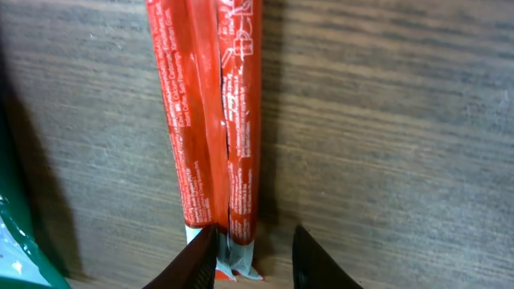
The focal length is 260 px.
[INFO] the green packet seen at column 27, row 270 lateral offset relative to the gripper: 0.108 m to the left.
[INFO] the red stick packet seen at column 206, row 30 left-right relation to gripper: Left.
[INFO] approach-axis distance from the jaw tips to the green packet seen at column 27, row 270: 0.014 m.
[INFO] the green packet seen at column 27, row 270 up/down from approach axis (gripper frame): 0.035 m down.
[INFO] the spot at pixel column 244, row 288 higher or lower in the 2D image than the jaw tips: Lower.
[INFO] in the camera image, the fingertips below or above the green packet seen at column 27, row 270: Above.
